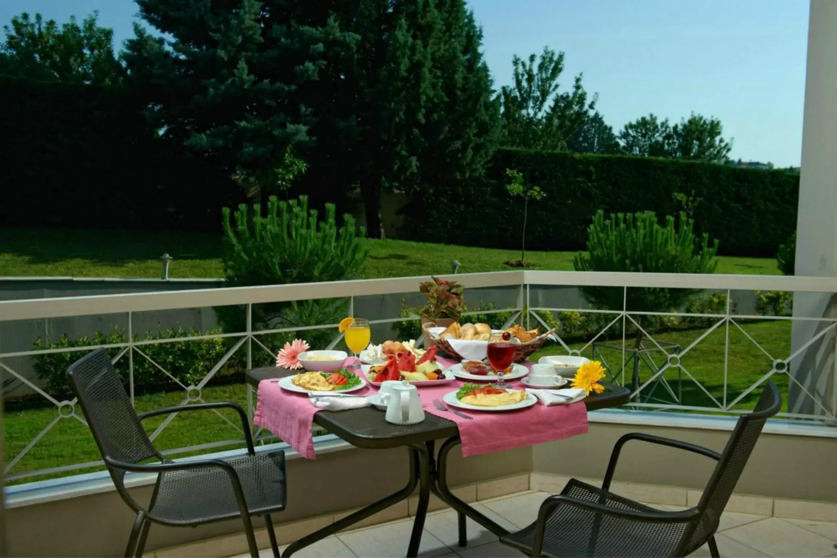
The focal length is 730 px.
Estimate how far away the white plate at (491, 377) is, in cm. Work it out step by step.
Edge pixels: (451, 372), (528, 372)
Actual size ≈ 22.5 cm
Size in the image = 528 - 451 = 77 px
Depth = focal length × actual size / size in the image = 730 × 22.5 / 77 = 213.3 cm
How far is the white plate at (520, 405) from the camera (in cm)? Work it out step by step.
Edge pixels: (443, 401), (537, 402)
Actual size ≈ 23.2 cm
Size in the image = √((537 - 443)² + (402 - 401)²) = 94 px
Depth = focal length × actual size / size in the image = 730 × 23.2 / 94 = 180.2 cm
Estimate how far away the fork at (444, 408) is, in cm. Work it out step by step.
Edge pixels: (433, 400), (471, 419)
Actual size ≈ 10.8 cm
Size in the image = √((471 - 433)² + (419 - 400)²) = 42 px
Depth = focal length × actual size / size in the image = 730 × 10.8 / 42 = 187.7 cm
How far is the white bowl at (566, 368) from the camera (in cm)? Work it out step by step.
Edge pixels: (539, 358), (587, 362)
Actual size ≈ 14.2 cm
Size in the image = √((587 - 539)² + (362 - 358)²) = 48 px
Depth = focal length × actual size / size in the image = 730 × 14.2 / 48 = 216.0 cm
